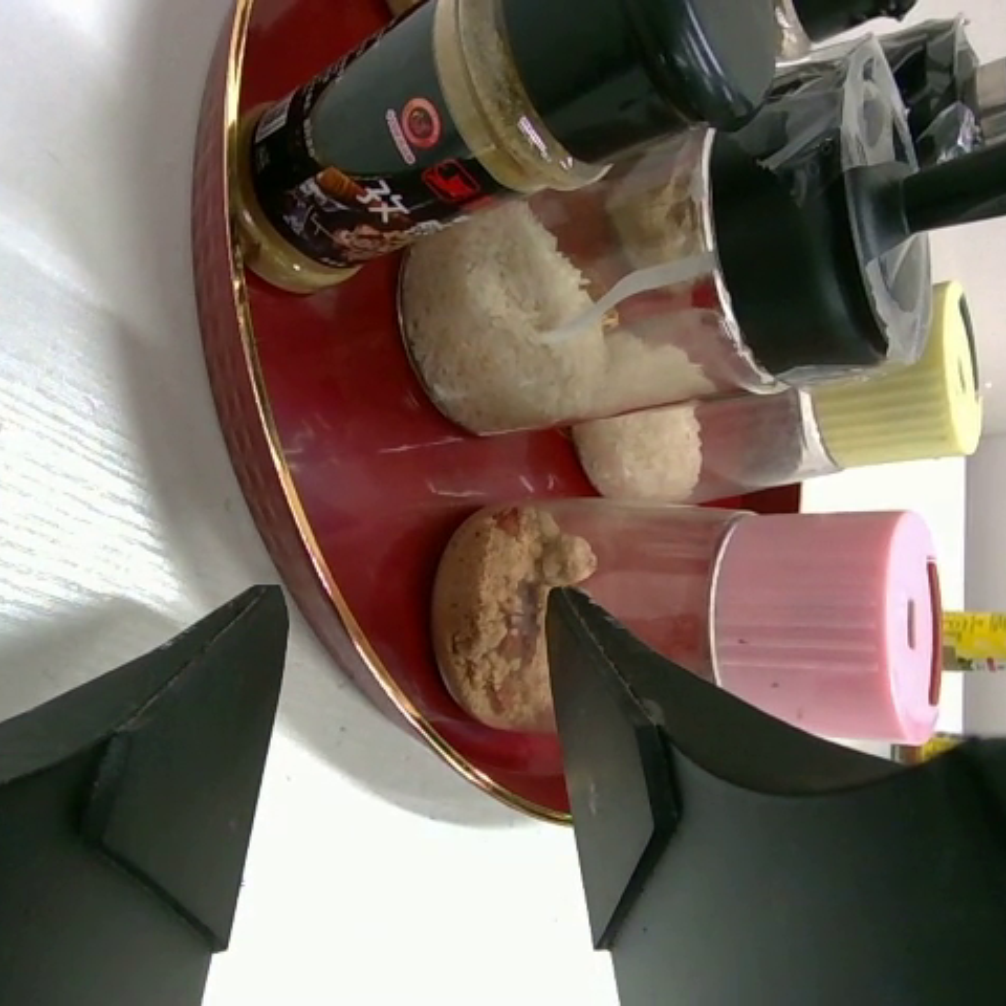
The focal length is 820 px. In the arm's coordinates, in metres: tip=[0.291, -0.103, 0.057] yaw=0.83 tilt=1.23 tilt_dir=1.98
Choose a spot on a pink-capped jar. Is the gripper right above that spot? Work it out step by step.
Pink-capped jar: pixel (805, 613)
Where the gripper would land: (334, 608)
Gap right in the picture ≈ 0.053 m
Gap up in the picture ≈ -0.002 m
Picture right, in the arm's axes = (cos(yaw), sin(yaw)) = (cos(0.83), sin(0.83)) = (0.675, 0.738)
Picture up, in the arm's axes = (-sin(yaw), cos(yaw)) = (-0.738, 0.675)
Move = gap right × picture right + gap up × picture up = 0.053 × (0.675, 0.738) + (-0.002) × (-0.738, 0.675) = (0.037, 0.038) m
Goal = tip + move = (0.291, -0.103) + (0.037, 0.038) = (0.328, -0.065) m
Length of the move = √(0.037² + 0.038²) = 0.053 m
Lined up (within 0.02 m)? 0.053 ≥ 0.02, so no
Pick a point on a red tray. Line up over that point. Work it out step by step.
Red tray: pixel (359, 483)
Where the gripper would land: (334, 608)
Gap right in the picture ≈ 0.025 m
Gap up in the picture ≈ 0.032 m
Picture right, in the arm's axes = (cos(yaw), sin(yaw)) = (cos(0.83), sin(0.83)) = (0.675, 0.738)
Picture up, in the arm's axes = (-sin(yaw), cos(yaw)) = (-0.738, 0.675)
Move = gap right × picture right + gap up × picture up = 0.025 × (0.675, 0.738) + 0.032 × (-0.738, 0.675) = (-0.007, 0.040) m
Goal = tip + move = (0.291, -0.103) + (-0.007, 0.040) = (0.284, -0.063) m
Length of the move = √((-0.007)² + 0.040²) = 0.041 m
Lined up before the move (within 0.02 m)? 0.041 ≥ 0.02, so no
